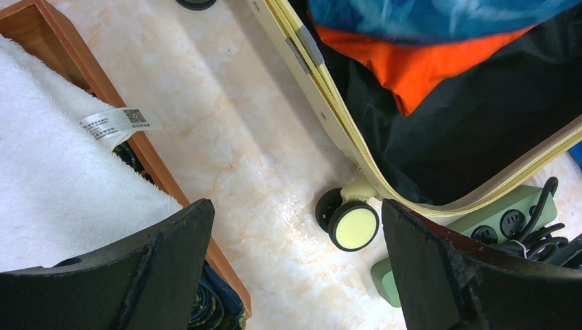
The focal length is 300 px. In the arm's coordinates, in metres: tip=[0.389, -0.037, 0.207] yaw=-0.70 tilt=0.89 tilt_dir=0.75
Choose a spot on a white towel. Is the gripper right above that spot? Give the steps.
White towel: pixel (62, 172)
Going straight down, the gripper lands at: (271, 183)
Error right in the image ≈ -0.153 m
Error up in the image ≈ 0.014 m
Image right, in the arm's axes = (cos(yaw), sin(yaw)) = (cos(-0.70), sin(-0.70)) = (0.765, -0.644)
Image up, in the arm's axes = (-sin(yaw), cos(yaw)) = (0.644, 0.765)
Move = error right × image right + error up × image up = -0.153 × (0.765, -0.644) + 0.014 × (0.644, 0.765) = (-0.108, 0.109) m
Goal = tip + move = (0.389, -0.037) + (-0.108, 0.109) = (0.281, 0.072) m
Length of the move = √((-0.108)² + 0.109²) = 0.153 m
Lined up (within 0.02 m)? 0.153 ≥ 0.02, so no
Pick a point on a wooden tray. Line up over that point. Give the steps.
Wooden tray: pixel (62, 42)
Going straight down, the gripper lands at: (271, 183)
Error right in the image ≈ -0.188 m
Error up in the image ≈ 0.125 m
Image right, in the arm's axes = (cos(yaw), sin(yaw)) = (cos(-0.70), sin(-0.70)) = (0.765, -0.644)
Image up, in the arm's axes = (-sin(yaw), cos(yaw)) = (0.644, 0.765)
Move = error right × image right + error up × image up = -0.188 × (0.765, -0.644) + 0.125 × (0.644, 0.765) = (-0.063, 0.217) m
Goal = tip + move = (0.389, -0.037) + (-0.063, 0.217) = (0.326, 0.180) m
Length of the move = √((-0.063)² + 0.217²) = 0.226 m
Lined up before the move (within 0.02 m)? 0.226 ≥ 0.02, so no
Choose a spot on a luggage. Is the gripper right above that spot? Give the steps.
Luggage: pixel (453, 137)
Going straight down, the gripper lands at: (271, 183)
Error right in the image ≈ 0.210 m
Error up in the image ≈ 0.054 m
Image right, in the arm's axes = (cos(yaw), sin(yaw)) = (cos(-0.70), sin(-0.70)) = (0.765, -0.644)
Image up, in the arm's axes = (-sin(yaw), cos(yaw)) = (0.644, 0.765)
Move = error right × image right + error up × image up = 0.210 × (0.765, -0.644) + 0.054 × (0.644, 0.765) = (0.195, -0.094) m
Goal = tip + move = (0.389, -0.037) + (0.195, -0.094) = (0.584, -0.131) m
Length of the move = √(0.195² + (-0.094)²) = 0.216 m
Lined up (within 0.02 m)? 0.216 ≥ 0.02, so no
